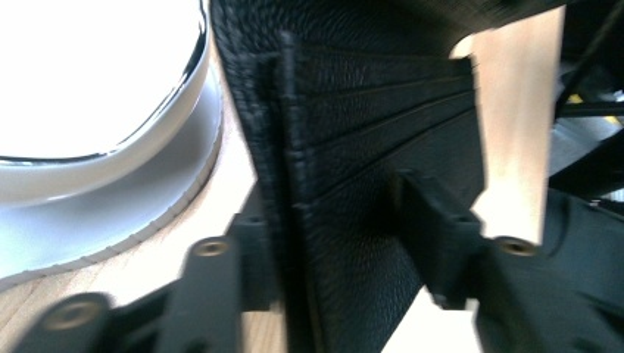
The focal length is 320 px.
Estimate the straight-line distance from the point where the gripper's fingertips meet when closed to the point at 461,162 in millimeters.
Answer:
106

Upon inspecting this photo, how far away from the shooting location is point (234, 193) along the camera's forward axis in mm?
178

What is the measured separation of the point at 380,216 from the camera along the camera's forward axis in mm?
94

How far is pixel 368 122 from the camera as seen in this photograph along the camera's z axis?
92 mm

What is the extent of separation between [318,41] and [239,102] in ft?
0.088

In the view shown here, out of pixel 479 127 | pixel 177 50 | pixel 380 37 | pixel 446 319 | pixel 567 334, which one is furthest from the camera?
pixel 479 127

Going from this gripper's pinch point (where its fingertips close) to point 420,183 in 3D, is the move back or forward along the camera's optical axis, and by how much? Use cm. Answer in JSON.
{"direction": "back", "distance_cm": 2.3}

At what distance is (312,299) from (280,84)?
4.9 cm

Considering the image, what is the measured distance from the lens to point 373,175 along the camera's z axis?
0.092 meters

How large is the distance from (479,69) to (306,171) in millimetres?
258

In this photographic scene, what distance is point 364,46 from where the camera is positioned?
93 mm

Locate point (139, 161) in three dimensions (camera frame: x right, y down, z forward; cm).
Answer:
(-6.5, -0.6, 11.9)

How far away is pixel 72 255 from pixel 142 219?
0.098 feet

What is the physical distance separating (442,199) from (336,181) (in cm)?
2.8

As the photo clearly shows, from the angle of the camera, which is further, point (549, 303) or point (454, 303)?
point (454, 303)

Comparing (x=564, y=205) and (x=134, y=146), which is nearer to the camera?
(x=134, y=146)

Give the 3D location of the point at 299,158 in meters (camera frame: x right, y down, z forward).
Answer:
(-0.003, -0.004, 0.069)

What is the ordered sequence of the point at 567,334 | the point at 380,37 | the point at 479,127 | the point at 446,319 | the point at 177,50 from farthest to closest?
the point at 479,127 > the point at 446,319 > the point at 177,50 > the point at 380,37 > the point at 567,334

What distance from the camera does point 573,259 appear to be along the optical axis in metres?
0.285

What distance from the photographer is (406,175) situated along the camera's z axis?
0.095m

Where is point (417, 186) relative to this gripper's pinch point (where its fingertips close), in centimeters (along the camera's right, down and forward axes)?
(2.0, -0.5, -2.5)

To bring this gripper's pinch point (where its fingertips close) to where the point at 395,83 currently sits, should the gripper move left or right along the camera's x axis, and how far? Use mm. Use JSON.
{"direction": "right", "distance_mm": 19}

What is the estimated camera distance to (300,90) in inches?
2.73

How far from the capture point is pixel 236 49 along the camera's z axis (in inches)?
2.39

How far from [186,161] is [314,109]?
0.372 ft

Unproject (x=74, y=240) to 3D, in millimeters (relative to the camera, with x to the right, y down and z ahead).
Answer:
(-105, 28, 139)

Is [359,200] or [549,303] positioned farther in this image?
[359,200]
